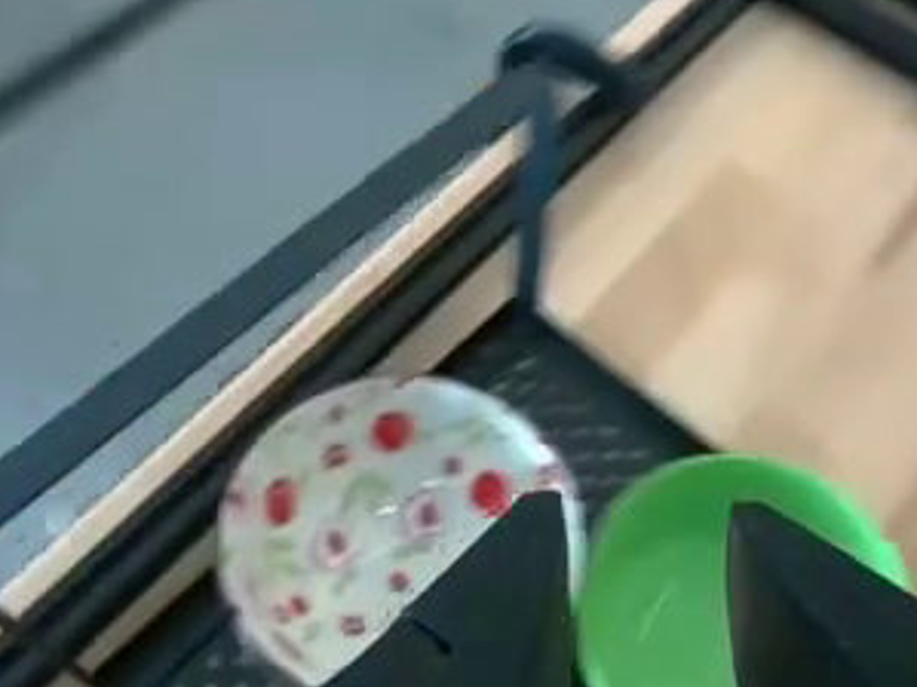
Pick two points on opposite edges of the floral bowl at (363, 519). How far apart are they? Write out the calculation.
Actual size ≈ 12.2 cm
Edges: (219, 576), (556, 454)
Apparent size = √((556 - 219)² + (576 - 454)²) = 358 px
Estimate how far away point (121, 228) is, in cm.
148.0
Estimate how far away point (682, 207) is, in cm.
49.8
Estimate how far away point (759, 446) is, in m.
0.44
